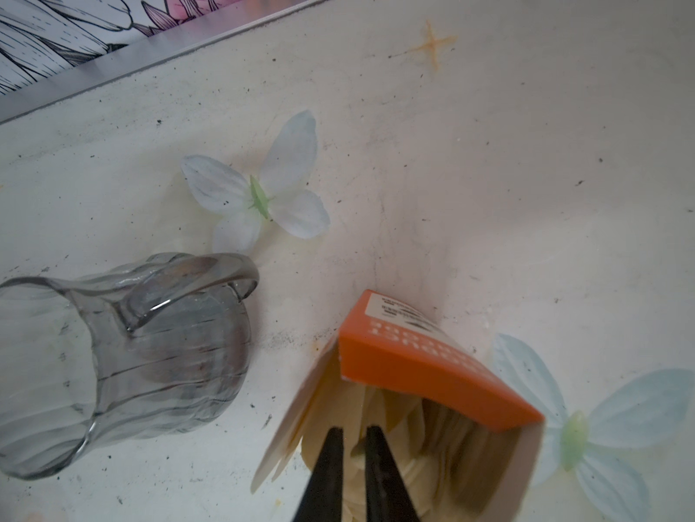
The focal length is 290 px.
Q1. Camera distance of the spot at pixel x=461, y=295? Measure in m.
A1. Approx. 0.179 m.

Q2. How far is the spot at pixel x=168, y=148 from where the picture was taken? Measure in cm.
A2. Approx. 22.8 cm.

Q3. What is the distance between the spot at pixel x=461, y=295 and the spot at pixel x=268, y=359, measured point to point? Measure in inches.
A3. Approx. 5.3 in.

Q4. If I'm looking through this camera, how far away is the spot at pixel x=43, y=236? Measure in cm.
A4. Approx. 24.6 cm.

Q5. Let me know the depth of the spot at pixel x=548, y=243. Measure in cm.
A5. Approx. 17.2 cm.

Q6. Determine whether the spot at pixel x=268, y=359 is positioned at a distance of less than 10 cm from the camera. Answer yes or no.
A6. No.

